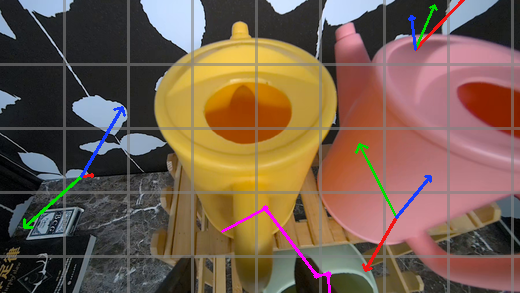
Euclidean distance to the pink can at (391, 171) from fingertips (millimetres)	94
